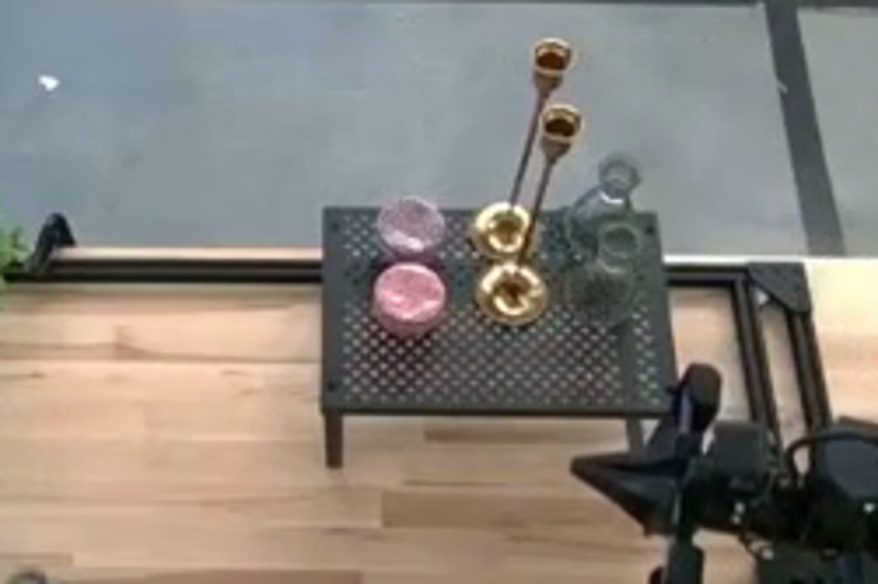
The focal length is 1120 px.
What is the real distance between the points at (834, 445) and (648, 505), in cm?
14.5
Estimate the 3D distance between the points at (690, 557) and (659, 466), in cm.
8.2
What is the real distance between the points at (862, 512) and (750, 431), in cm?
9.1
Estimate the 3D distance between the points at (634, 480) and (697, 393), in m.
0.08
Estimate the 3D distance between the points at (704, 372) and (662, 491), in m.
0.10
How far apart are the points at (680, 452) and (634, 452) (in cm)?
3.3
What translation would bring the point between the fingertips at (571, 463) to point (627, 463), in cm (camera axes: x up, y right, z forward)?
0.0, 3.9, -1.3
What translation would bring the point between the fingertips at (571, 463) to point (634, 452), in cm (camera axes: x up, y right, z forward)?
0.8, 4.5, -1.1
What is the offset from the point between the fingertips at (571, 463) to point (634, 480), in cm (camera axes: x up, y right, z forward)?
-1.3, 4.2, -2.1
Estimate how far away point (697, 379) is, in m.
0.85
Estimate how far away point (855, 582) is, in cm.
91.1
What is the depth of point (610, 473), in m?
0.84
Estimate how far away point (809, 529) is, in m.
0.81
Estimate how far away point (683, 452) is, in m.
0.83
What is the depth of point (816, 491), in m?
0.77
